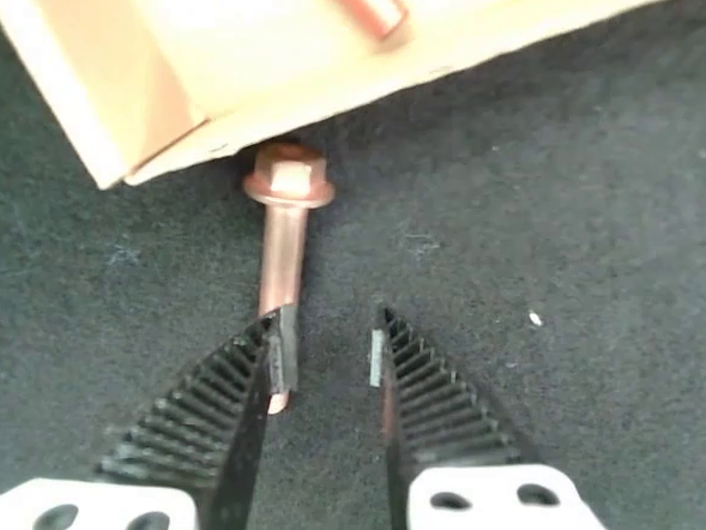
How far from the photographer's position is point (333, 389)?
0.486 feet

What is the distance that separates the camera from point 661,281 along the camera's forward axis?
136mm

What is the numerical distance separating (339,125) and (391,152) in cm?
1.3

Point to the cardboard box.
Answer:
(445, 48)

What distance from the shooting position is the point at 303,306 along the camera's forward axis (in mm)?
139

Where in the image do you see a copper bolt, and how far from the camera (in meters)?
[283,259], 0.130 meters

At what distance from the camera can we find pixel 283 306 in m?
0.133

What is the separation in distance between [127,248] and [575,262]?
109 mm

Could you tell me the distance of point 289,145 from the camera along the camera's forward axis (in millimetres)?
124

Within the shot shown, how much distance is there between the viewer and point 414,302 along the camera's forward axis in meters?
0.138

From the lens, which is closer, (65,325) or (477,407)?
(477,407)

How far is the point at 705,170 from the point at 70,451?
179 mm

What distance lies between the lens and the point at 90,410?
0.150m

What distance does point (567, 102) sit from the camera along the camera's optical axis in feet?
0.398

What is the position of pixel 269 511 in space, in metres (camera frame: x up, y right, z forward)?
(-0.073, -0.025, 0.164)

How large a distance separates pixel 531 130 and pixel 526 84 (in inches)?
0.40

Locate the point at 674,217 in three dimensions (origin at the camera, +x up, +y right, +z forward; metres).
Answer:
(0.011, 0.075, 0.130)
